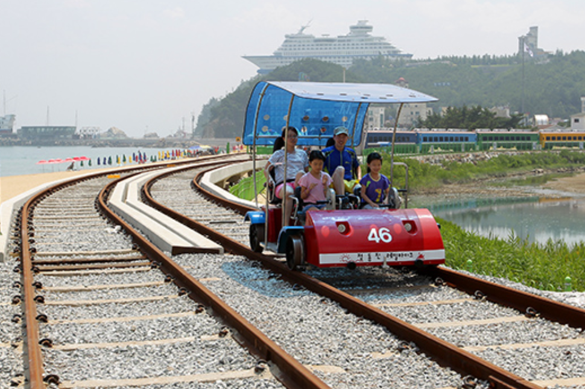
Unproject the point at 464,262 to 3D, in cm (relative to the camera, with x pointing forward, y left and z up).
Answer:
(1230, -293, -116)

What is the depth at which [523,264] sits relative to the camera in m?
12.3

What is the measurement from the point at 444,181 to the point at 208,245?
64.7 metres

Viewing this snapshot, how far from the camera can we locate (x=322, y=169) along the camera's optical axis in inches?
404

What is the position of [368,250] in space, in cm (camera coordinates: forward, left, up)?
(878, -93, -68)

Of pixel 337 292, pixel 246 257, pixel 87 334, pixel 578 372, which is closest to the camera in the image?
pixel 578 372

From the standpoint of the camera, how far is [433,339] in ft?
19.0

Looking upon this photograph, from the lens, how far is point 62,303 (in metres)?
7.80

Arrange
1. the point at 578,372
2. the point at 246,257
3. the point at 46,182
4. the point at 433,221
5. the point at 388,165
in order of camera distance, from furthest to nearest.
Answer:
the point at 388,165 > the point at 46,182 > the point at 246,257 > the point at 433,221 > the point at 578,372

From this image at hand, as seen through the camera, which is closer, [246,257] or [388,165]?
[246,257]

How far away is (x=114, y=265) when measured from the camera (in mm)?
10330

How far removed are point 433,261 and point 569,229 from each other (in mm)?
31107

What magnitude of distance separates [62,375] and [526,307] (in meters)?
4.62

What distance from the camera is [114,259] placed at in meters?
10.7

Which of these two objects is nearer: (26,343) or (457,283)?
(26,343)

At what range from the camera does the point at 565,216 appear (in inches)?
1788

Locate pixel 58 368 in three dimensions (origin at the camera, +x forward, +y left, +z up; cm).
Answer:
(555, 183, -136)

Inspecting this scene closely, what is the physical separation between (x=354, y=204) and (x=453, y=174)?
68454 mm

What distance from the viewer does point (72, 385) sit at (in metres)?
5.17

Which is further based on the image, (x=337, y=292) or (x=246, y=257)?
(x=246, y=257)

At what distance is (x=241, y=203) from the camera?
19.2m

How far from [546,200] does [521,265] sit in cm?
4896

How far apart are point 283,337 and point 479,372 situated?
189cm
